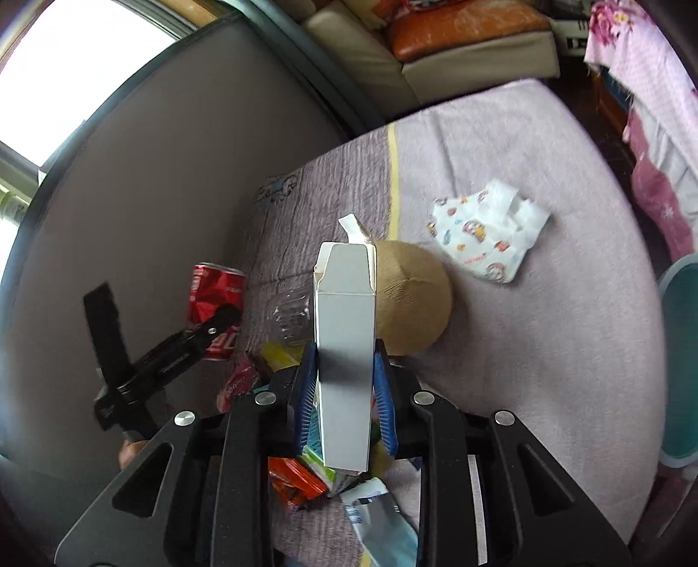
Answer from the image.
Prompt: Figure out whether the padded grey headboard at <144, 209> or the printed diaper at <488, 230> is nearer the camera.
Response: The printed diaper, I think.

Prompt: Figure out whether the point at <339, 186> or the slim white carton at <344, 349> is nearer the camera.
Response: The slim white carton at <344, 349>, I think.

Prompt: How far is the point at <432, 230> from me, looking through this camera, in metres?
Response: About 0.242 m from the camera.

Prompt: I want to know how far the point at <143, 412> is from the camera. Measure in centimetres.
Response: The camera is 15.3 cm from the point at <143, 412>.

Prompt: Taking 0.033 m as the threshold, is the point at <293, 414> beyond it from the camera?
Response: Yep.

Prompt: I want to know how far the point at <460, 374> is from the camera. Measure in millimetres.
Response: Roughly 190 mm from the viewpoint.

